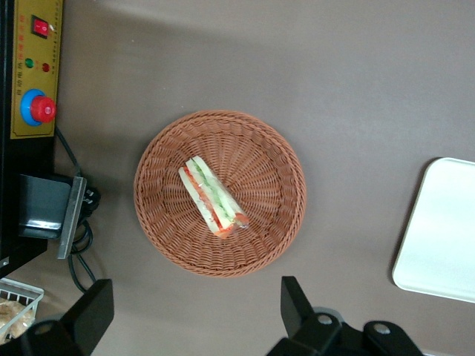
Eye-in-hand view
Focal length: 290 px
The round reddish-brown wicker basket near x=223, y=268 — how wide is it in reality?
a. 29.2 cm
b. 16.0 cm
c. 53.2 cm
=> a. 29.2 cm
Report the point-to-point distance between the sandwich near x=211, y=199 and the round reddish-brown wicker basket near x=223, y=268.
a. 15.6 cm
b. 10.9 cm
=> a. 15.6 cm
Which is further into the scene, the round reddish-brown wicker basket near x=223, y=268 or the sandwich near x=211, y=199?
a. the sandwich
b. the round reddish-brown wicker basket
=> b. the round reddish-brown wicker basket
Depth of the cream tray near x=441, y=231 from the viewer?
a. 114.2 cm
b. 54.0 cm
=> b. 54.0 cm
